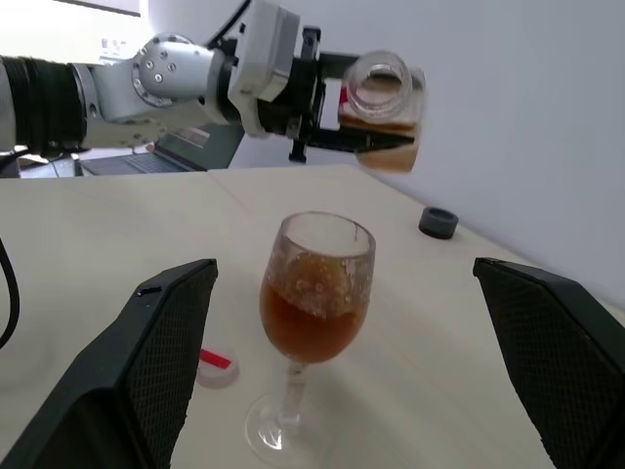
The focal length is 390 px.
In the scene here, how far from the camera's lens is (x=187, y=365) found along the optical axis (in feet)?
0.264

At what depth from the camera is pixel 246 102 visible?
268mm

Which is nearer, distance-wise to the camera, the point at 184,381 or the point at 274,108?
the point at 184,381

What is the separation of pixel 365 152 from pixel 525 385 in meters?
0.223

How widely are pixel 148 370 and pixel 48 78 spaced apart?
29.2 centimetres

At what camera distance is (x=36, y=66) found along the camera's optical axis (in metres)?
0.267

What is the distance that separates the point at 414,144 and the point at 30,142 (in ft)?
0.908

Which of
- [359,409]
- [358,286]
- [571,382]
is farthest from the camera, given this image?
[359,409]

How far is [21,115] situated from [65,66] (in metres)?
0.048

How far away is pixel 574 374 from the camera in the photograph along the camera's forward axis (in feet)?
0.216

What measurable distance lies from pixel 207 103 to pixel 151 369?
0.259 m

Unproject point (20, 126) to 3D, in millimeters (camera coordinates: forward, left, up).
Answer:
(267, 200, 75)

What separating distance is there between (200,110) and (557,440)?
29.4 centimetres

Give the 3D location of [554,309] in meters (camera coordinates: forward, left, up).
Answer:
(0.072, -0.046, -0.014)

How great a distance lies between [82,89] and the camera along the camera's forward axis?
28.3 cm

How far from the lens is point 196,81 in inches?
11.10

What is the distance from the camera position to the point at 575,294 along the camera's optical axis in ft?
0.240

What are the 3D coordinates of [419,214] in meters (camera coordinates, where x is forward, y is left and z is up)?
(0.773, -0.223, 0.038)

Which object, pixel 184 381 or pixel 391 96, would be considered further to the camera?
pixel 391 96

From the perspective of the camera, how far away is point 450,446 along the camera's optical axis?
0.316 m

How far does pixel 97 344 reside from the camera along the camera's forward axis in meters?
0.063

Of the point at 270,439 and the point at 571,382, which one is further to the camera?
the point at 270,439

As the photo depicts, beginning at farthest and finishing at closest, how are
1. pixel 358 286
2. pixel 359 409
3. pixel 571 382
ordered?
pixel 359 409 → pixel 358 286 → pixel 571 382
